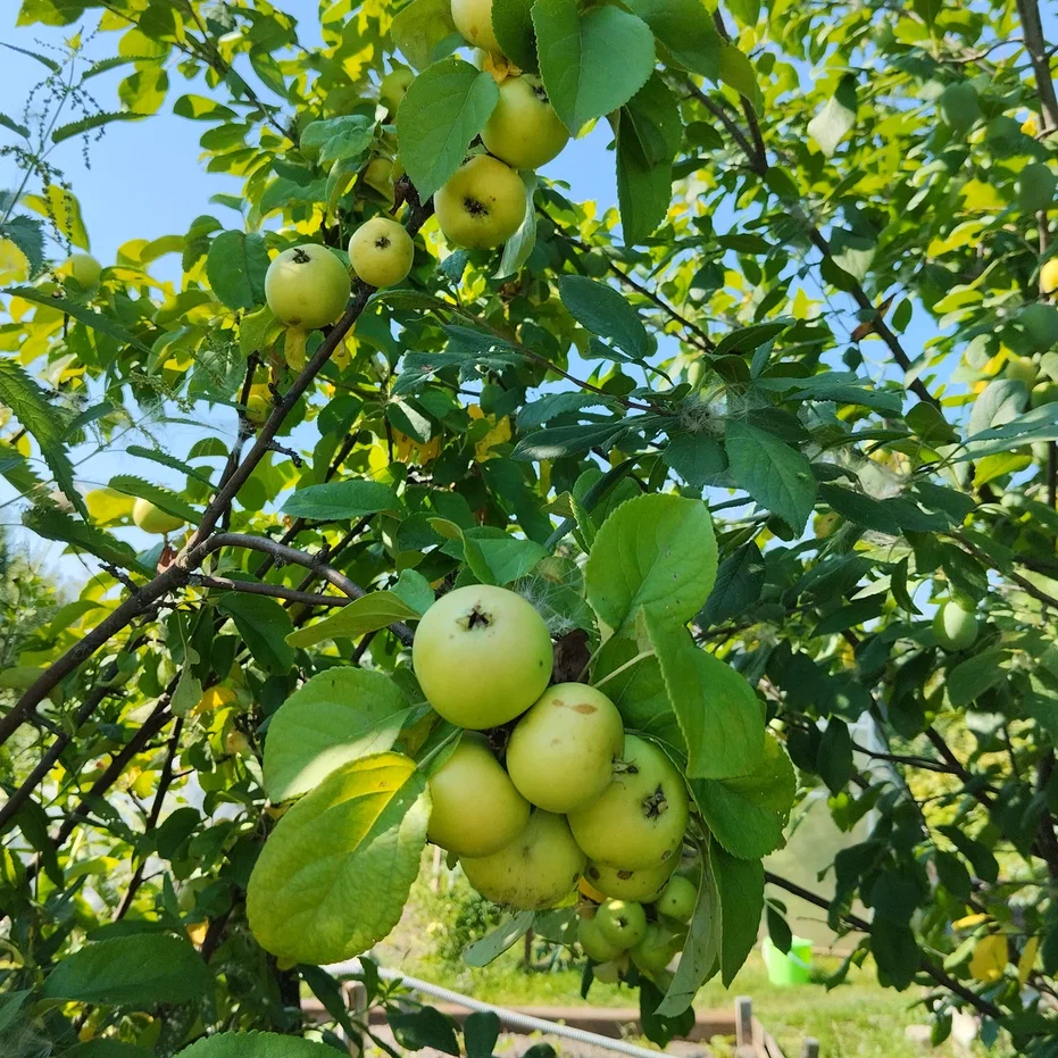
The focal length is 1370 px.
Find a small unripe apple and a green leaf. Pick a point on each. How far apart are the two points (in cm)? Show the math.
Small unripe apple: pixel (482, 656), depth ~ 45.4 cm
Green leaf: pixel (340, 863), depth ~ 45.5 cm
Offset across the image ~ 8.3 cm
Depth offset = 45.5 - 45.4 = 0.1 cm
Total distance = sqrt(offset across the image**2 + depth offset**2) = sqrt(8.3**2 + 0.1**2) = 8.3 cm
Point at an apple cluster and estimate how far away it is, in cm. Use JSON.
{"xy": [549, 782], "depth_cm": 45.6}
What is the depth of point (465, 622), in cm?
46.5
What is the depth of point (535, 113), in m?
0.589
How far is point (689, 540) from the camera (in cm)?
48.7
